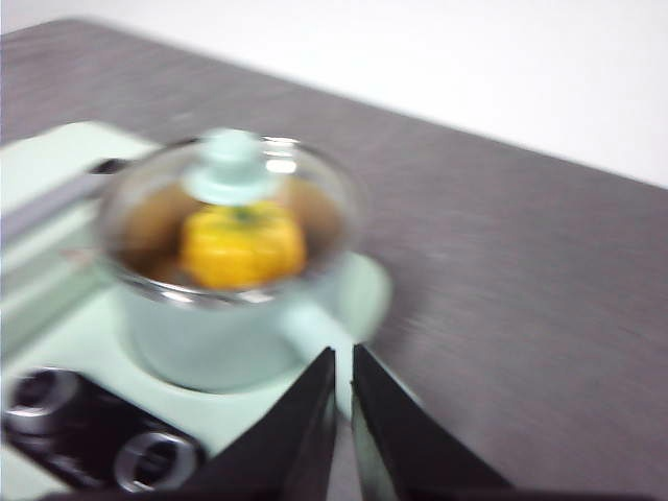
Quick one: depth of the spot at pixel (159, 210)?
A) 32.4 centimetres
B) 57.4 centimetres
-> A) 32.4 centimetres
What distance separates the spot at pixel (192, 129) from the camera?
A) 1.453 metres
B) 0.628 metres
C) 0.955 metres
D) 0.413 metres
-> B) 0.628 metres
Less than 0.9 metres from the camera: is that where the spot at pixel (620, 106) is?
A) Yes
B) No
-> A) Yes
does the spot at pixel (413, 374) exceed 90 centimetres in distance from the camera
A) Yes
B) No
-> B) No
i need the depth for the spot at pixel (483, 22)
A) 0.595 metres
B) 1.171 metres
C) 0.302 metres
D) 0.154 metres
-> A) 0.595 metres
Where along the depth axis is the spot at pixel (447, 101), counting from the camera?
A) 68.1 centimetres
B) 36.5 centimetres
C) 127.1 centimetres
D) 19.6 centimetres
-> A) 68.1 centimetres
